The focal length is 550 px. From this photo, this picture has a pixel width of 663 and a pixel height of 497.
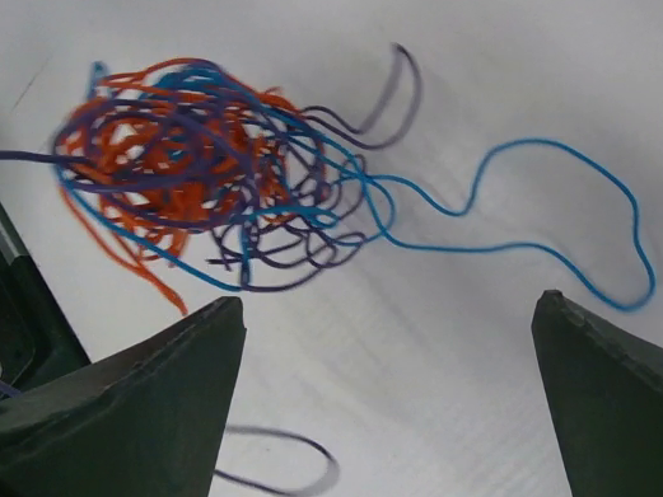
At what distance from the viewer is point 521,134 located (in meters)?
0.214

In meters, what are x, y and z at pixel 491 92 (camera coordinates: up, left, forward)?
(0.066, -0.066, 0.221)

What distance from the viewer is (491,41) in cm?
22.2

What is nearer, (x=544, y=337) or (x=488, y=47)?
(x=544, y=337)

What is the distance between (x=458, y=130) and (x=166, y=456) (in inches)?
6.83

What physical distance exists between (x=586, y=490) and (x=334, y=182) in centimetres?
17.4

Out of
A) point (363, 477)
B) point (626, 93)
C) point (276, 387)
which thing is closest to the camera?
point (626, 93)

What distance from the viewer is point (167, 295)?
0.292 metres

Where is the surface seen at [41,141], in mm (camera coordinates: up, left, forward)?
(66, 177, 352)

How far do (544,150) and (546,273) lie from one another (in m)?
0.049

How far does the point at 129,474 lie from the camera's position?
3.53 inches

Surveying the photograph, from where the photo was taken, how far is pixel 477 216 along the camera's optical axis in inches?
8.70

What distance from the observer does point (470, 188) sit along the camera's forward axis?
0.732 ft

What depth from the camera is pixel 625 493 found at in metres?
0.089

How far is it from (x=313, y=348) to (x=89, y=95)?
20.5 cm

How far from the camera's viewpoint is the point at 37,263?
34.7 centimetres

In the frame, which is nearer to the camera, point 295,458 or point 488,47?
point 488,47

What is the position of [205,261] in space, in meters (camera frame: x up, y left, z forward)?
(-0.006, 0.064, 0.286)

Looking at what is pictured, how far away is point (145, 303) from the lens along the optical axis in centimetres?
30.4

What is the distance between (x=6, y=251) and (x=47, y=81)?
0.109 meters

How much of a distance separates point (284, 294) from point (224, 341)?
126mm

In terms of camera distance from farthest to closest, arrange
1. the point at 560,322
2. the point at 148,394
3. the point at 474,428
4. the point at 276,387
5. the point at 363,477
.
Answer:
1. the point at 276,387
2. the point at 363,477
3. the point at 474,428
4. the point at 560,322
5. the point at 148,394

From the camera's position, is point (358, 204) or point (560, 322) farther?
point (358, 204)
